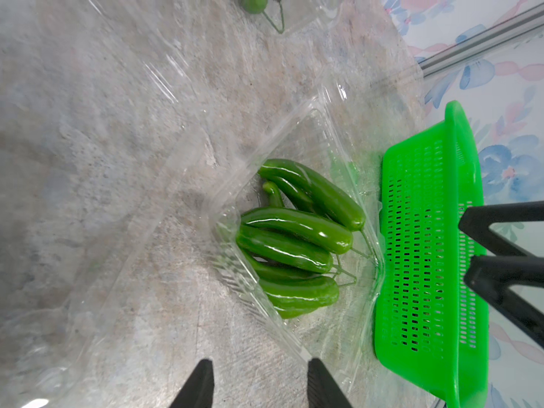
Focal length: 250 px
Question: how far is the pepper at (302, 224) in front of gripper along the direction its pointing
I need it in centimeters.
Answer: Roughly 10.0 cm ahead of the tips.

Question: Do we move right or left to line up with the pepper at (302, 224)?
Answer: Hmm, right.

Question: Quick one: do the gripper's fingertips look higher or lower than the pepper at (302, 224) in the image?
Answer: In the image, the gripper's fingertips appear lower than the pepper at (302, 224).

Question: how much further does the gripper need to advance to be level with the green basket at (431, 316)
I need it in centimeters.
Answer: 14.2 cm ahead.

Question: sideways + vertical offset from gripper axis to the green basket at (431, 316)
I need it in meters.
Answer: Move the gripper 0.189 m right and 0.120 m down.

